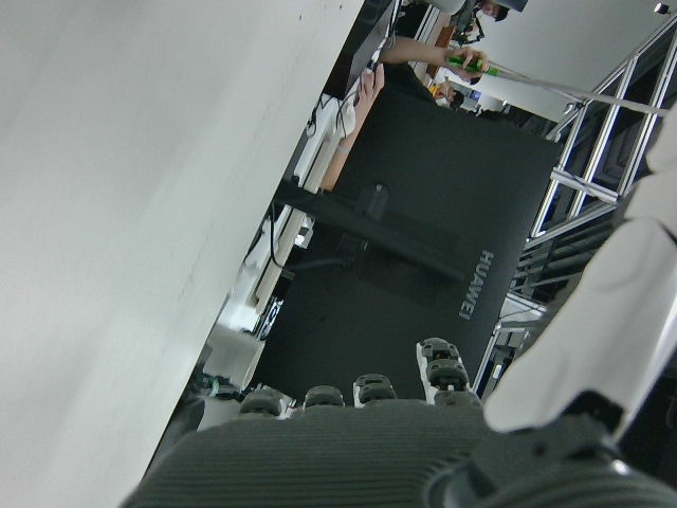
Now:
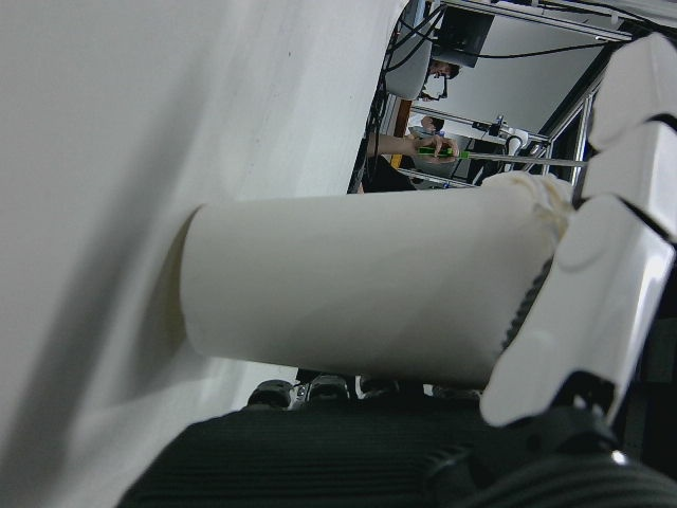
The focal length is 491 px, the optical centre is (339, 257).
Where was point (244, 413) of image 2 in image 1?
on the gripper
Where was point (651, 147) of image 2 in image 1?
out of view
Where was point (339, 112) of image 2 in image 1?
out of view
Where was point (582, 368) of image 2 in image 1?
on the gripper
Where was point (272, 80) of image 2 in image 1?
out of view
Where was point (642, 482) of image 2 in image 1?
on the gripper
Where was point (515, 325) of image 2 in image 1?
on the gripper
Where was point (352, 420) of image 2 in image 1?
on the gripper
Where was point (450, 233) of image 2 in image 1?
out of view
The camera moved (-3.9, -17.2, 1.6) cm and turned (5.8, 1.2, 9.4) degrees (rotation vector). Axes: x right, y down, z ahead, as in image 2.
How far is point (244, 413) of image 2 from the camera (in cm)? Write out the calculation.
Same point in image 1: it moves with the camera, so can't triangulate
Estimated depth ~ 10.3 cm
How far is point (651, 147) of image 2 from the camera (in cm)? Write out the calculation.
Same point in image 1: out of view, so can't triangulate
Estimated depth ~ 9.2 cm
